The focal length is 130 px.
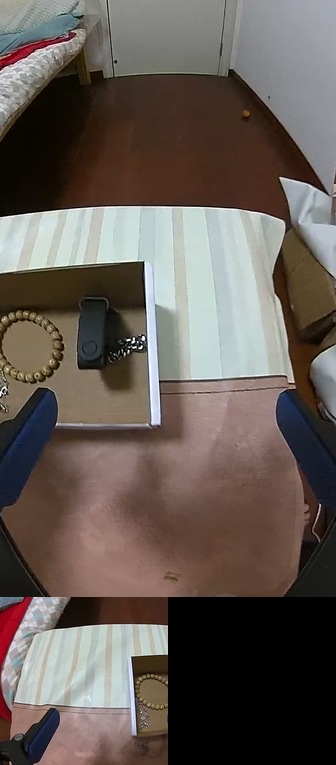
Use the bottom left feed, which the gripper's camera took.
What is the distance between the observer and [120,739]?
0.212 meters

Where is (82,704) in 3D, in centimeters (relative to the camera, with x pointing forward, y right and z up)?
(25.4, -0.4, -4.5)

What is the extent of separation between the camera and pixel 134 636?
0.279 m

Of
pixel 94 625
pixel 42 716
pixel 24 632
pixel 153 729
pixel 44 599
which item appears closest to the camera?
pixel 153 729

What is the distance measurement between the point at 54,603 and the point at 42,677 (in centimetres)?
29.5

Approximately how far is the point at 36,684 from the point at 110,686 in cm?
16.9

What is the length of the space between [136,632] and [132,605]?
845 mm

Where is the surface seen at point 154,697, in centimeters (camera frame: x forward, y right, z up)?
(21.9, 12.9, -3.3)

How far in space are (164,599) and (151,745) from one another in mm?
1237

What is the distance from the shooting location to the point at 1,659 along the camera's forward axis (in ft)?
0.994

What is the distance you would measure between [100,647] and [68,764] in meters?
0.256

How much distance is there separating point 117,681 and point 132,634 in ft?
0.408

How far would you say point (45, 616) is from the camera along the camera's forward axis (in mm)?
397

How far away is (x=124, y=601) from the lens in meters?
0.949

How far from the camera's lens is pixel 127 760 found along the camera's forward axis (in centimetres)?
19.5

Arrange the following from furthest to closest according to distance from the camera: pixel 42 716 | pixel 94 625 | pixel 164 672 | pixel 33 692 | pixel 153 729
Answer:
pixel 94 625
pixel 33 692
pixel 42 716
pixel 164 672
pixel 153 729

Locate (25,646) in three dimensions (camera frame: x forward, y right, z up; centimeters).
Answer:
(34.1, -17.0, 9.1)

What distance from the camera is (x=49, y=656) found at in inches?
12.59

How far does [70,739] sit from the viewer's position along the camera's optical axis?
0.770ft

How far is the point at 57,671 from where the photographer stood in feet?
0.970

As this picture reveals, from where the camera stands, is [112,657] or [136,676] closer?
[136,676]

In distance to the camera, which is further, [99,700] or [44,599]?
[44,599]

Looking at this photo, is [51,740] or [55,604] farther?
[55,604]
